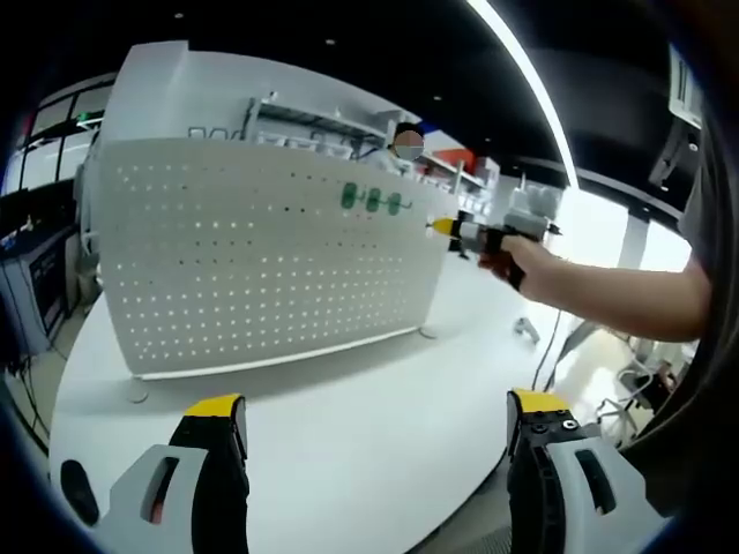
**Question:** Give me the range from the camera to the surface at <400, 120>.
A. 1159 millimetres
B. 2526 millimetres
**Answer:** B

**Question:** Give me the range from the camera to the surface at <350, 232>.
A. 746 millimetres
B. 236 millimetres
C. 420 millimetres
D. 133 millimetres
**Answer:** C

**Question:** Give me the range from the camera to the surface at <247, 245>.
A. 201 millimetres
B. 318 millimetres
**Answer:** B

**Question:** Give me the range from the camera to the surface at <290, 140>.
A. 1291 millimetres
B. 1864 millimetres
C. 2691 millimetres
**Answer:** B

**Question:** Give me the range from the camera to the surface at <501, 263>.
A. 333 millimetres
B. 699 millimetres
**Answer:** A

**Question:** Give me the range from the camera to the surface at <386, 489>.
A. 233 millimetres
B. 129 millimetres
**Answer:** A

